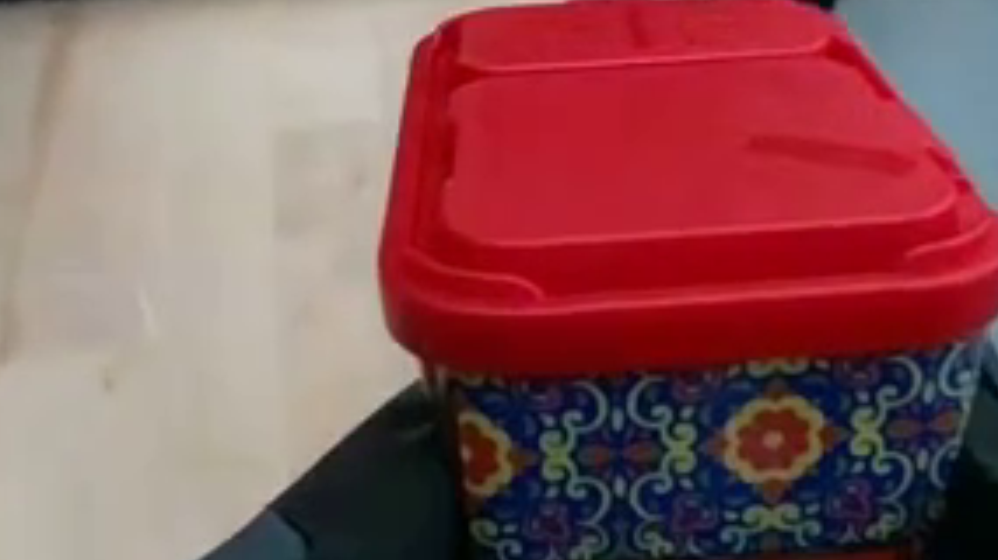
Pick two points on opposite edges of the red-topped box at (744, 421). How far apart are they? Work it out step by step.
Actual span ≈ 3.7 cm
Opposite edges: (453, 421), (961, 421)
Span in pixels = 961 − 453 = 508 px
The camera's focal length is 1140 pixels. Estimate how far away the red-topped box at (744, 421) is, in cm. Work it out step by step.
Distance = focal length × actual span ÷ span in pixels = 1140 × 3.7 ÷ 508 = 8.3 cm
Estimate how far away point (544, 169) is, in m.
0.088
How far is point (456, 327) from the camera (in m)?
0.078
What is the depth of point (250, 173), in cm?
44.1
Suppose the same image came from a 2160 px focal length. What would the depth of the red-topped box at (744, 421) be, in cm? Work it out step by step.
Distance = focal length × actual span ÷ span in pixels = 2160 × 3.7 ÷ 508 = 15.7 cm
